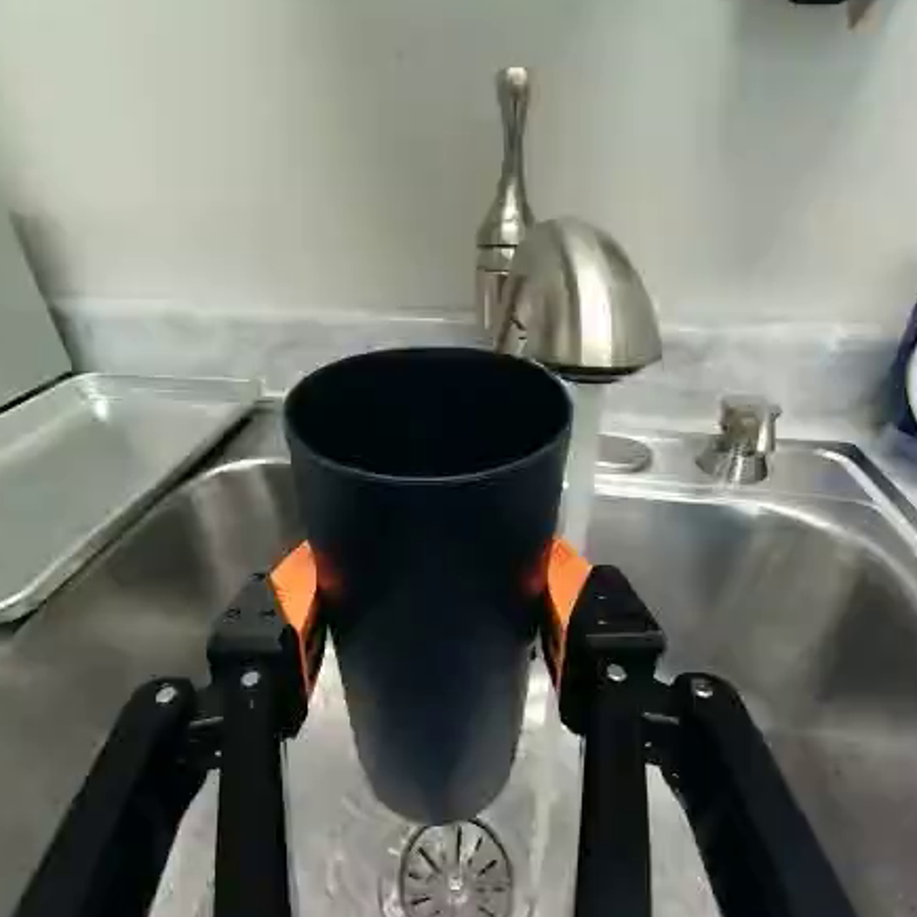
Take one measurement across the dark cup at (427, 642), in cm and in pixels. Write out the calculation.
True size ~ 16.8 cm
Endpoints: (427, 348), (427, 823)
Size in pixels = 823 - 348 = 475 px
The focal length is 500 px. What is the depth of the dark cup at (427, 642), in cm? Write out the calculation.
Depth = focal length * true size / size in pixels = 500 * 16.8 / 475 = 17.7 cm
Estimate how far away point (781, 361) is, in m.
0.435
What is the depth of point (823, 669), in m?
0.338
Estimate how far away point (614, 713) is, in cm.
11.1
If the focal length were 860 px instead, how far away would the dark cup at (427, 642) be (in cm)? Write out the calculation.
Depth = focal length * true size / size in pixels = 860 * 16.8 / 475 = 30.4 cm
